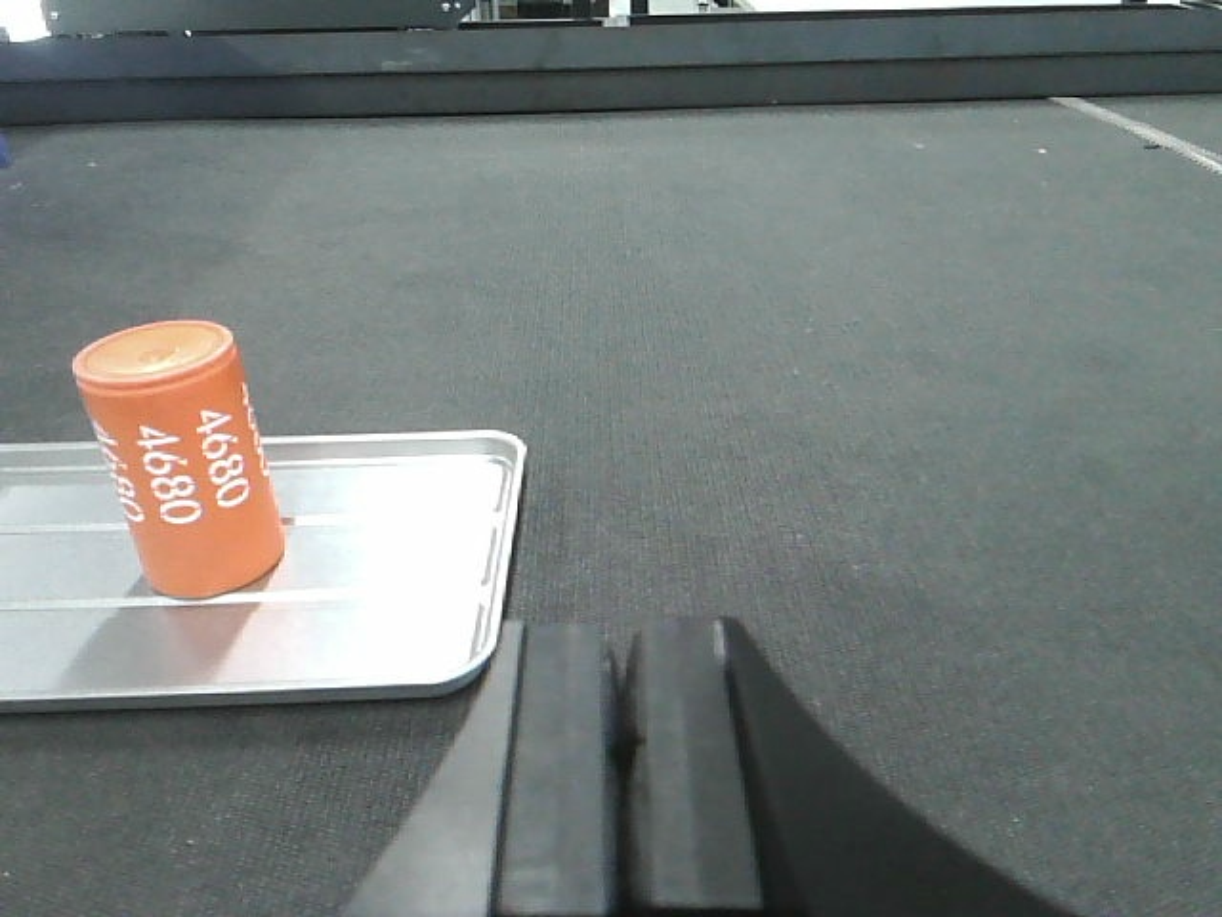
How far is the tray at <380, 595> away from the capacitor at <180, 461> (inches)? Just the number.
2.9
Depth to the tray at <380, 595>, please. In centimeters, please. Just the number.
31.2
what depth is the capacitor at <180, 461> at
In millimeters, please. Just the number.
287
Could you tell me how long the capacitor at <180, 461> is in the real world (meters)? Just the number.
0.090
